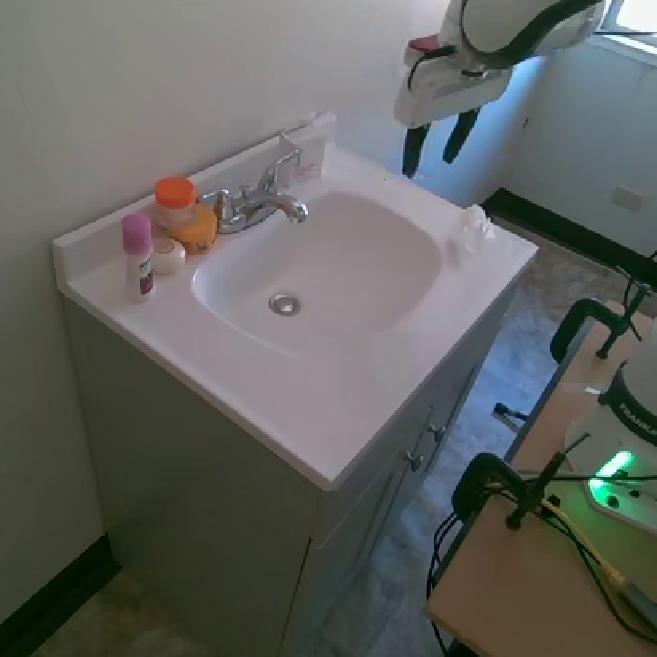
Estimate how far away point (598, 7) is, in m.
0.678
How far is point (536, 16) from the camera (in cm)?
60.9
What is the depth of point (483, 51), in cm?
65.6
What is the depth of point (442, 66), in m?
0.783
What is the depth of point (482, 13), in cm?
63.6
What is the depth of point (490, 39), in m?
0.642
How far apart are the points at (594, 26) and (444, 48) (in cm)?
17.0
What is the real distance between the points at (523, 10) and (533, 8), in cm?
0.9
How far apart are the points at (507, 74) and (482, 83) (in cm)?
5.0
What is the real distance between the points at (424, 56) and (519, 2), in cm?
16.0
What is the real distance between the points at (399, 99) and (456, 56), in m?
0.085
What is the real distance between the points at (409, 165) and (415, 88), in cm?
13.8
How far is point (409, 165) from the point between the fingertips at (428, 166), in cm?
5.4
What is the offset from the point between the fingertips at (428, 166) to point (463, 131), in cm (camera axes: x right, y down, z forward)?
4.6, -4.6, -2.5
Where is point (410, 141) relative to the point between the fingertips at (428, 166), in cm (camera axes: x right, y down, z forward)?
-3.7, -2.0, -6.9
